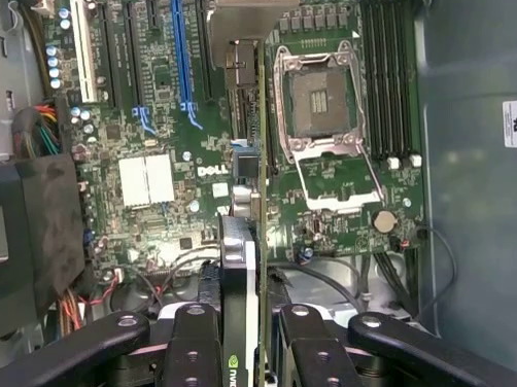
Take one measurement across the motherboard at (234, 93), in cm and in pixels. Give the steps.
Actual size ≈ 30.4 cm
Edges: (69, 113), (415, 72)
Apparent size = √((415 - 69)² + (113 - 72)²) = 348 px
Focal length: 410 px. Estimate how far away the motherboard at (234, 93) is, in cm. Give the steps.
Distance = focal length · actual size / apparent size = 410 · 30.4 / 348 = 35.8 cm
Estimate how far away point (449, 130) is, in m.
0.33
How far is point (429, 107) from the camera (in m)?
0.35
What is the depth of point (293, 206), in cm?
36.6
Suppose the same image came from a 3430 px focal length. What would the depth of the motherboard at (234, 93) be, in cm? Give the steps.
Distance = focal length · actual size / apparent size = 3430 · 30.4 / 348 = 299.6 cm
